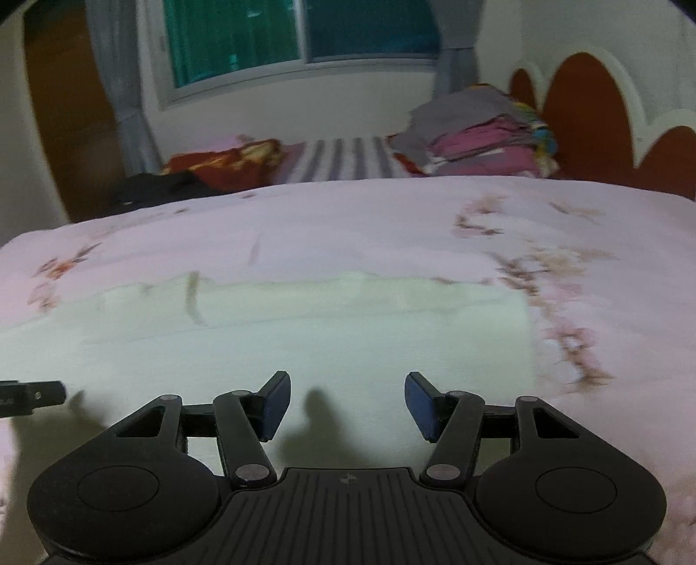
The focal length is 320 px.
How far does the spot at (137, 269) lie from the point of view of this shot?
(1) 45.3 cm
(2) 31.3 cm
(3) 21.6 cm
(2)
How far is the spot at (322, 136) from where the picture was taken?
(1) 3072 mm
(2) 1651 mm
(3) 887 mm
(2)
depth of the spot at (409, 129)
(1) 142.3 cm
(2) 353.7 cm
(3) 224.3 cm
(1)
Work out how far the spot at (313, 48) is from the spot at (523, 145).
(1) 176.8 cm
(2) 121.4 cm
(2)
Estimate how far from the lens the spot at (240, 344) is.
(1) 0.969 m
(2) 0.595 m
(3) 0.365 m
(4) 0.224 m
(4)
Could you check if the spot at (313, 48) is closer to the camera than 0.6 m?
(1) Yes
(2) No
(2)
